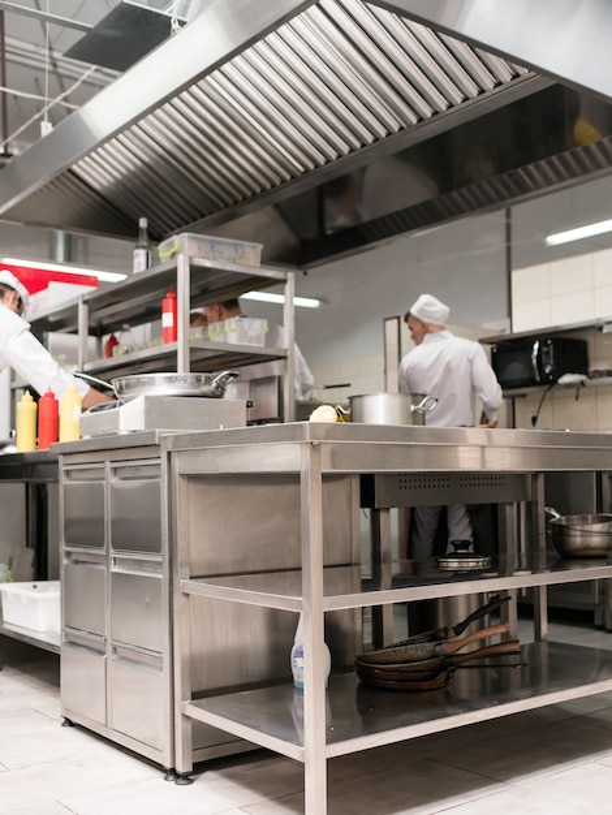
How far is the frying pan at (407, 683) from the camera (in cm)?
231.8
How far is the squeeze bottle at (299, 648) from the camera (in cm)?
233.8
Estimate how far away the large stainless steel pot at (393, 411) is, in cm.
235.4
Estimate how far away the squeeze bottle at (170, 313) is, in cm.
396.5
